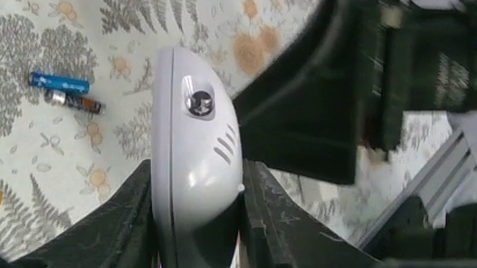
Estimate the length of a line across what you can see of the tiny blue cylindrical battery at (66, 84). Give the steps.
True span ≈ 4.1 cm
Edge pixels: (30, 78), (88, 88)
Span in the image = √((88 − 30)² + (88 − 78)²) = 59 px
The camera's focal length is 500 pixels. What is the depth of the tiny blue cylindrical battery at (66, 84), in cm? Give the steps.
Distance = focal length × true span / span in the image = 500 × 4.1 / 59 = 34.7 cm
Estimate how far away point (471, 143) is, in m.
0.796
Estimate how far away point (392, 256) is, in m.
0.547
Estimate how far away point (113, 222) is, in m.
0.096
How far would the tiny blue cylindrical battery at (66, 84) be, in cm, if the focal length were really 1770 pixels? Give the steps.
Distance = focal length × true span / span in the image = 1770 × 4.1 / 59 = 123.0 cm
